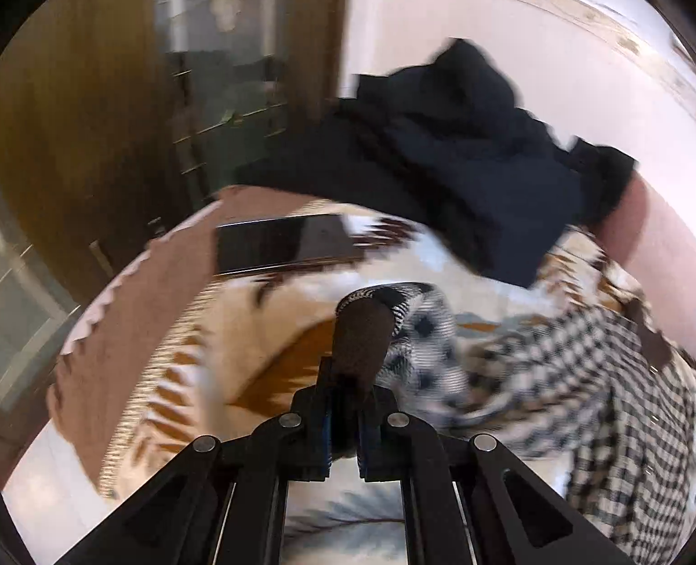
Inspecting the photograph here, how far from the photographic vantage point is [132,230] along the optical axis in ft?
1.733

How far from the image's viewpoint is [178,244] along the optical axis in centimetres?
28.2

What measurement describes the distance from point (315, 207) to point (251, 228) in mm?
89

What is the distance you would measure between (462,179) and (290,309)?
234 millimetres

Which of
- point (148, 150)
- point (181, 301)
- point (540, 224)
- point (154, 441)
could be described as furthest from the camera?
point (148, 150)

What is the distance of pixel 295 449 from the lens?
67 mm

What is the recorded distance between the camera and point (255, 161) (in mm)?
375

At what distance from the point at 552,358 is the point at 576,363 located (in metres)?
0.055

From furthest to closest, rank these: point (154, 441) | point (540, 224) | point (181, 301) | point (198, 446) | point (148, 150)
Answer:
point (148, 150) → point (540, 224) → point (181, 301) → point (154, 441) → point (198, 446)

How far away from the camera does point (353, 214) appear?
1.156ft

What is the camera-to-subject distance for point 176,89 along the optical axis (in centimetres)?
42.1

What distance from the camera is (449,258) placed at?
0.329m

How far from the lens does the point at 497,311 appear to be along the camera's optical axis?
0.276 m

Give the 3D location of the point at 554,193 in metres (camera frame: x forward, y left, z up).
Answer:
(0.283, -0.275, 0.120)

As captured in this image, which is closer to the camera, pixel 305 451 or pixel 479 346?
pixel 305 451

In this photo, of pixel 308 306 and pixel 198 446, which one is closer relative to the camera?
pixel 198 446

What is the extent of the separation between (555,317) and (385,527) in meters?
0.302

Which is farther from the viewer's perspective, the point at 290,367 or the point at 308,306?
the point at 308,306

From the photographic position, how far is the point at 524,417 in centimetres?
19.0

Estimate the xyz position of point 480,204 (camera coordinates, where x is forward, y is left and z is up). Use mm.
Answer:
(278, -148, 88)

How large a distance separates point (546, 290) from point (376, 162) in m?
0.295

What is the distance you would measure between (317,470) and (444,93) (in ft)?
1.337

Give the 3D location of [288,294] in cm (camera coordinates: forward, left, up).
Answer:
(26.1, 5.6, -1.1)
